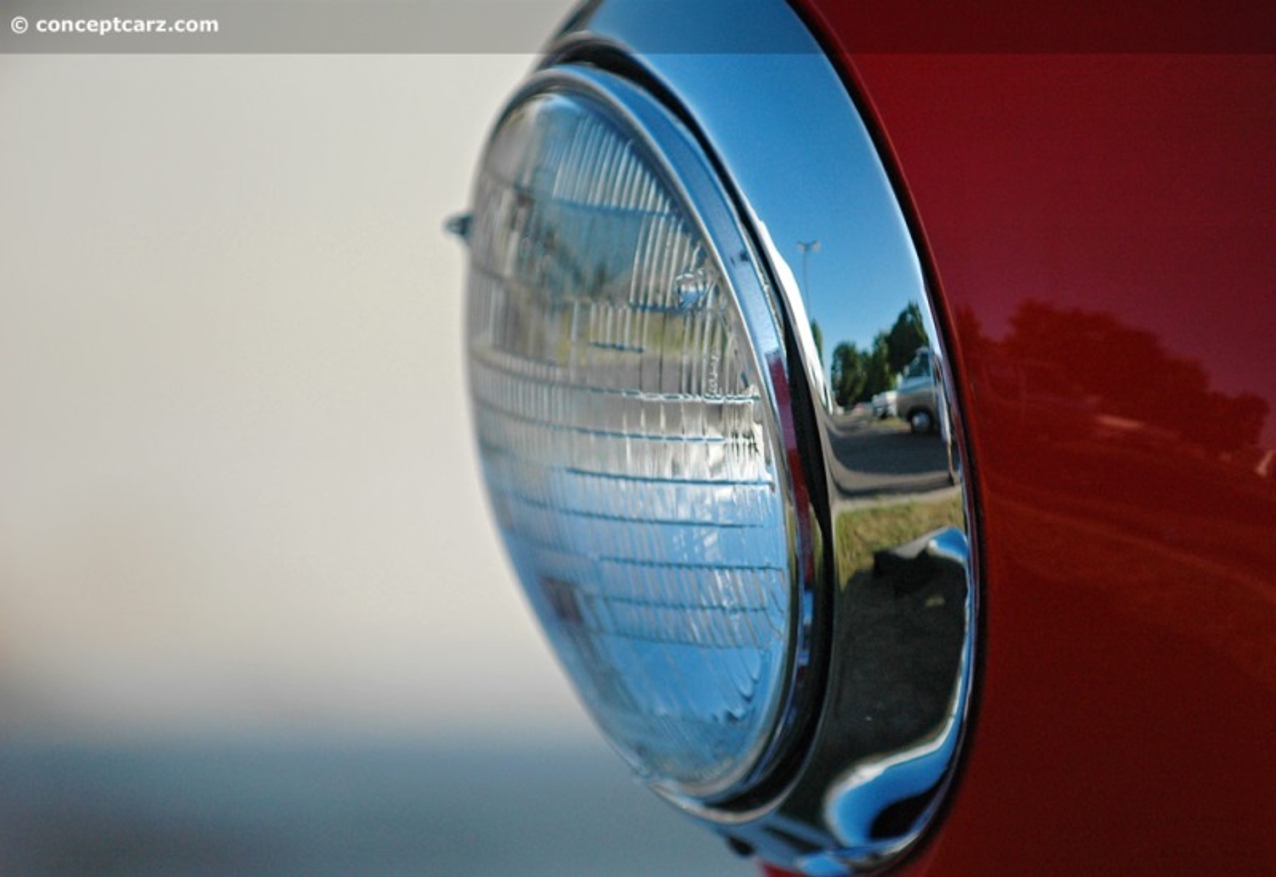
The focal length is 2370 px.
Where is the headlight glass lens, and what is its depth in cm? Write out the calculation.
Location: (630, 444)
Opposite edges: (544, 94), (712, 793)
Span in pixels = √((712 − 544)² + (793 − 94)²) = 719 px
Physical span ≈ 17.0 cm
Distance = focal length × physical span ÷ span in pixels = 2370 × 17.0 ÷ 719 = 56.0 cm
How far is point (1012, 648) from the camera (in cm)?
48.6
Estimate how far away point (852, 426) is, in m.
0.49
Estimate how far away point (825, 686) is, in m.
0.52
